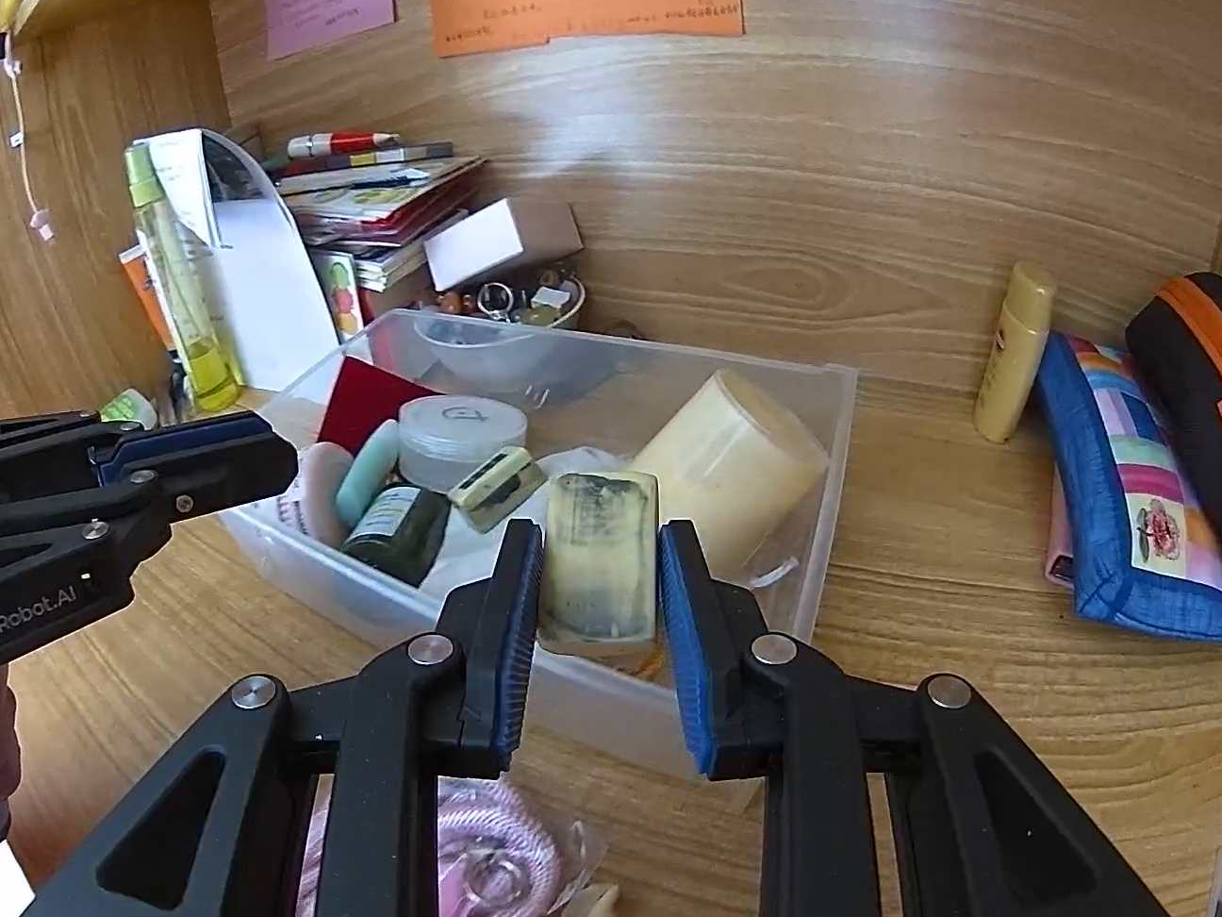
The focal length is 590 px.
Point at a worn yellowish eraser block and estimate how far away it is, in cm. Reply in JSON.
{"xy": [602, 572], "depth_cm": 11.6}
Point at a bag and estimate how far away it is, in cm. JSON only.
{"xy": [491, 874], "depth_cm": 13.0}
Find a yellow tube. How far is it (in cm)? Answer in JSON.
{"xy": [1015, 355], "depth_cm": 25.5}
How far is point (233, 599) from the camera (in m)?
0.25
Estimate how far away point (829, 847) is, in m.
0.04
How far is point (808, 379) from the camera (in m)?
0.24
